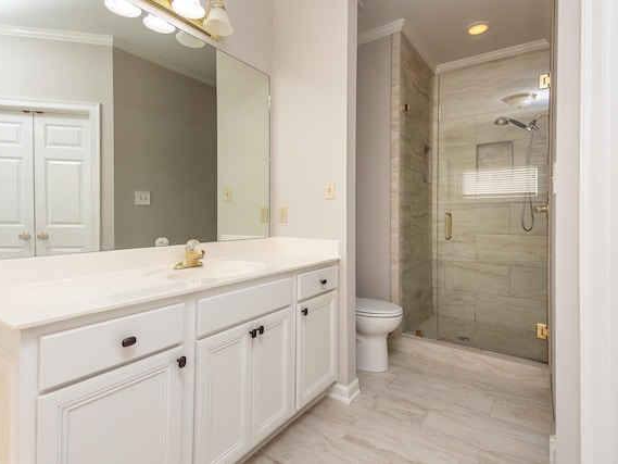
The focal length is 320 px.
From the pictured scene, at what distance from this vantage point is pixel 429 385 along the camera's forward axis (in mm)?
2062

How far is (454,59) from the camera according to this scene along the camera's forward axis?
3.09 metres

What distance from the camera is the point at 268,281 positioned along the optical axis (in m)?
1.42

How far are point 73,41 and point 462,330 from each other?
3.23 meters

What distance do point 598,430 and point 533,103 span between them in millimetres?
2861

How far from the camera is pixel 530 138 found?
113 inches

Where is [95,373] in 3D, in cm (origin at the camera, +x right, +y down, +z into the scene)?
(-56, 37, 87)

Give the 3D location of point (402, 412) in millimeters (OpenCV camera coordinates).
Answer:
(527, 1012, 1771)

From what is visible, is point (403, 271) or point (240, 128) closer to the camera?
point (240, 128)

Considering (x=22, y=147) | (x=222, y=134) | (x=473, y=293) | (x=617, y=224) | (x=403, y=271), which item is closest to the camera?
(x=617, y=224)

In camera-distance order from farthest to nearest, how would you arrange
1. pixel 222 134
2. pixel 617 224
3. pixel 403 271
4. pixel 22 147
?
pixel 403 271, pixel 222 134, pixel 22 147, pixel 617 224

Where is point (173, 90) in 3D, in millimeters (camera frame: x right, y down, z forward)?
(-691, -723, 1672)

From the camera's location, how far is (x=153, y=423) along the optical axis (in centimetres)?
100

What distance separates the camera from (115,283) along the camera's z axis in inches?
46.7

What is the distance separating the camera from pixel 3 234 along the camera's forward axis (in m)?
1.13

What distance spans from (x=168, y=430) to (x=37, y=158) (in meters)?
1.06

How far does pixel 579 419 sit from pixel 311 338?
111 cm

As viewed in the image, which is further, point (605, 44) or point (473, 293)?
point (473, 293)

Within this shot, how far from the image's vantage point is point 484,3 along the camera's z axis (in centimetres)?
230

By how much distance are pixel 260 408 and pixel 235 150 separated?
4.59ft

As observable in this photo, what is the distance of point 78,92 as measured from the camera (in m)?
1.30

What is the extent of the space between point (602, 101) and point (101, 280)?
5.88 ft

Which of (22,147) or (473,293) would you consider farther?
(473,293)
